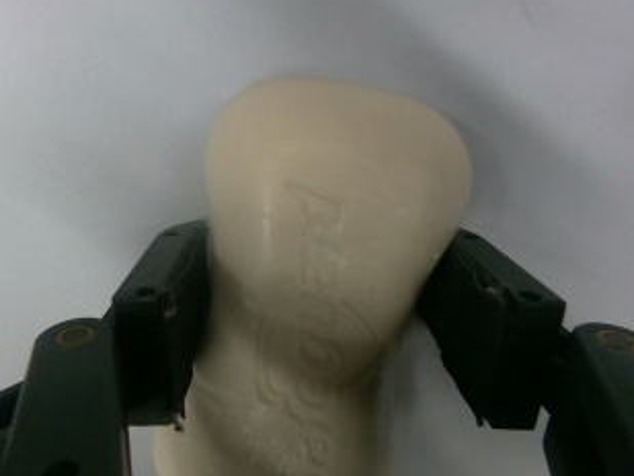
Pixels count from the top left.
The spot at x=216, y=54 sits 4 inches from the camera.
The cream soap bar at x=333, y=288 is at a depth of 3 inches.
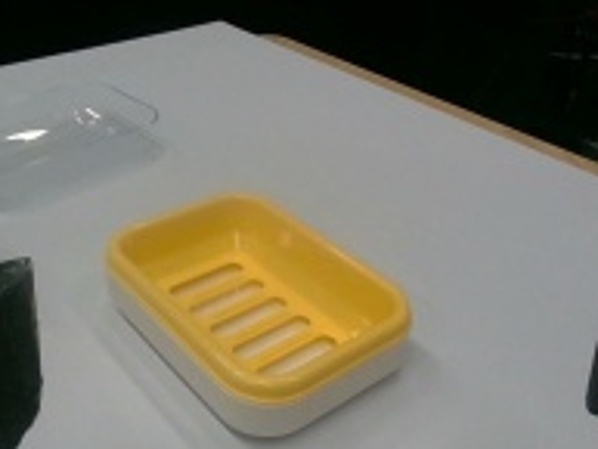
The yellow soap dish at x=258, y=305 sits 13 inches from the camera.
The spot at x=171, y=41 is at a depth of 27 inches.
